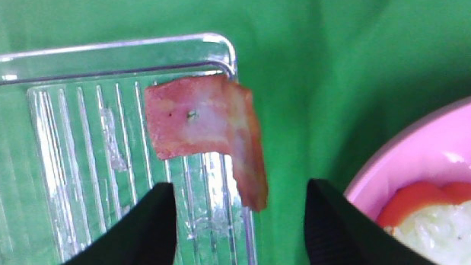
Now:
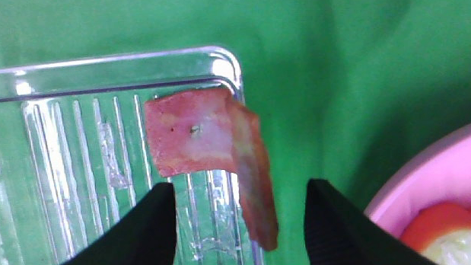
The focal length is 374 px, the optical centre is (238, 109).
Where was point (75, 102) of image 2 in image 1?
[79, 88]
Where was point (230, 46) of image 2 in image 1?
[226, 33]
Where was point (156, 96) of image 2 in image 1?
[155, 83]
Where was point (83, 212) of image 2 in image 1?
[84, 194]
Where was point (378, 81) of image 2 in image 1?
[361, 69]
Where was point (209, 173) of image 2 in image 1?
[204, 156]
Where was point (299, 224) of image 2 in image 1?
[288, 203]
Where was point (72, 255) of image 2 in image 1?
[73, 238]
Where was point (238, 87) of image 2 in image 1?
[233, 72]
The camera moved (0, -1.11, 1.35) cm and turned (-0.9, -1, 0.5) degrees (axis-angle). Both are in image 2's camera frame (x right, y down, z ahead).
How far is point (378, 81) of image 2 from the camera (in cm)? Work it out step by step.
Same point in image 1: (361, 69)
Lens distortion: small
With the camera's turn undone = (361, 69) rotated by (0.9, 1, -0.5) degrees = (368, 62)
Disparity in y = 62 - 81 = -19 px
Pixels from centre = 62 - 109 = -47 px
Depth = (focal length * move down - pixels from centre * move ahead) / disparity = (374 * (-1.11) - (-47) * 1.35) / (-19) = (-415.14 - (-63.45)) / (-19) = -351.69 / (-19) = 18.5 cm
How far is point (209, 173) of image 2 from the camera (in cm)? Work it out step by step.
Same point in image 1: (204, 156)
Lens distortion: small
With the camera's turn undone = (204, 156) rotated by (0.9, 1, -0.5) degrees = (211, 150)
Disparity in y = 150 - 173 = -23 px
Pixels from centre = 150 - 109 = 41 px
Depth = (focal length * move down - pixels from centre * move ahead) / disparity = (374 * (-1.11) - 41 * 1.35) / (-23) = (-415.14 - 55.35) / (-23) = -470.49 / (-23) = 20.5 cm
